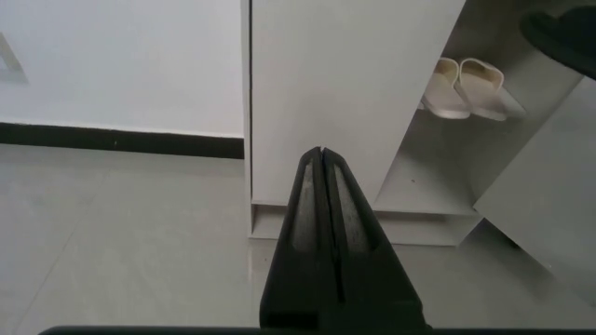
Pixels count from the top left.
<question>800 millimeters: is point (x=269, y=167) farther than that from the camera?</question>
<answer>No.</answer>
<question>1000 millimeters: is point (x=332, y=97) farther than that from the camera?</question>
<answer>No.</answer>
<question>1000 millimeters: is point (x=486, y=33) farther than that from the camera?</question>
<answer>No.</answer>
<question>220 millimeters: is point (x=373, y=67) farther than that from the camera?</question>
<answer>Yes.</answer>
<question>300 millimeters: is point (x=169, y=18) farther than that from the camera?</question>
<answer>Yes.</answer>
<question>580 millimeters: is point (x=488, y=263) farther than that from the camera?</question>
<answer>Yes.</answer>
